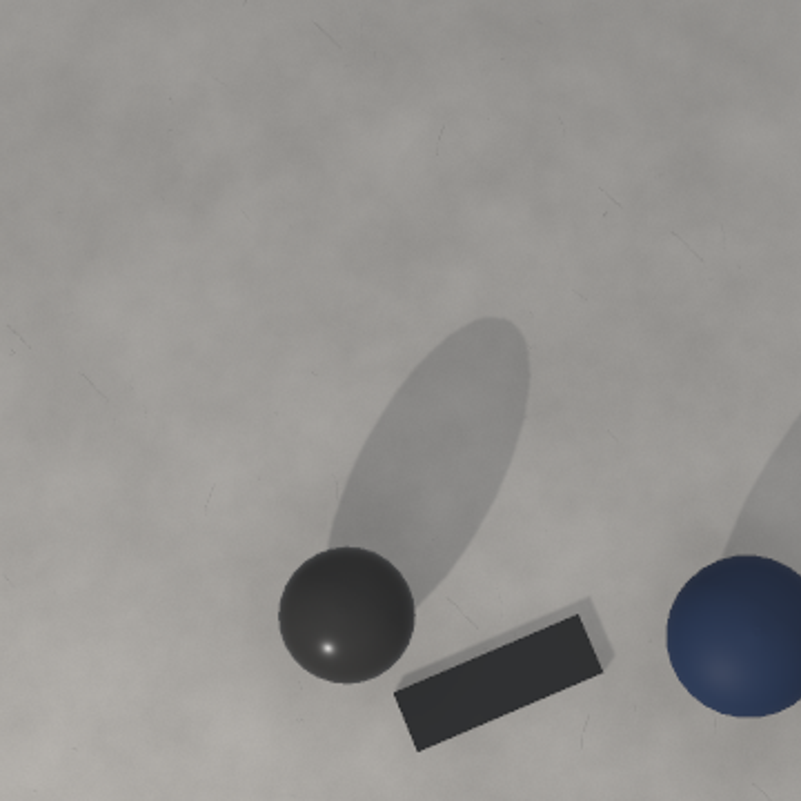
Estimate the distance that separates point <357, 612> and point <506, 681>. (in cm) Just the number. 8
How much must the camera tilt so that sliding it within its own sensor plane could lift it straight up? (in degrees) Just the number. 80
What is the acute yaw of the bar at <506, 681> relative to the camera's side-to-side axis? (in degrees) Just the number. 22
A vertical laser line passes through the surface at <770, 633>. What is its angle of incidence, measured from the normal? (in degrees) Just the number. 10
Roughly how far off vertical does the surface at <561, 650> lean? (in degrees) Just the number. 90
